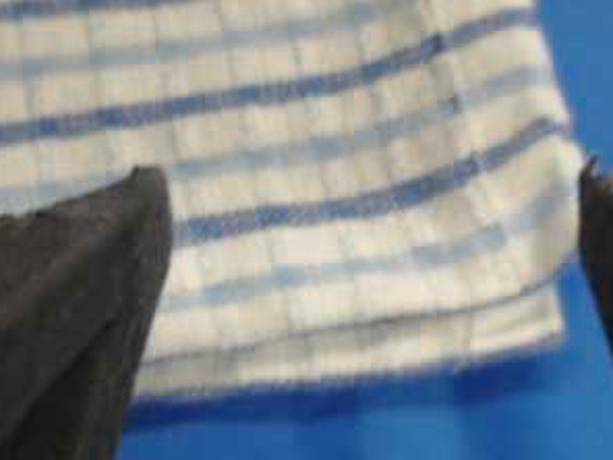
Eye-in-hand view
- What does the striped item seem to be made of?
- Woven fabric
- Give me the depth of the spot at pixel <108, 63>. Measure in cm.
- That's 27.4 centimetres.
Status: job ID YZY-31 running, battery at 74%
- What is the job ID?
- YZY-31
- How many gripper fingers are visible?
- Two
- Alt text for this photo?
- A striped cloth lies on a blue surface between two dark gripper fingers.
